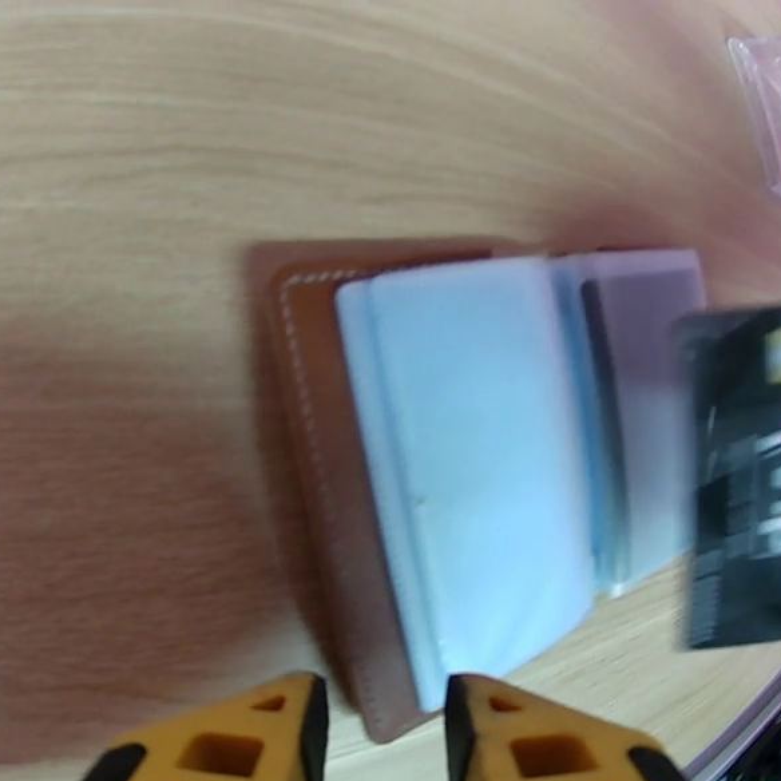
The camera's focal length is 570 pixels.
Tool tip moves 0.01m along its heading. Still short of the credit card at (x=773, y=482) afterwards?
yes
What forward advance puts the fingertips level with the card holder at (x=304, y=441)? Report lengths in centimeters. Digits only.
3.3
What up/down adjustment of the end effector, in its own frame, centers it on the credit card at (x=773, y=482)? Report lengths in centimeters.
up: 2.6
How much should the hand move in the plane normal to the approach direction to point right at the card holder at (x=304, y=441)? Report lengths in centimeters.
left: 1.5, then up: 3.3
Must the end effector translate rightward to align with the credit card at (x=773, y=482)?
yes
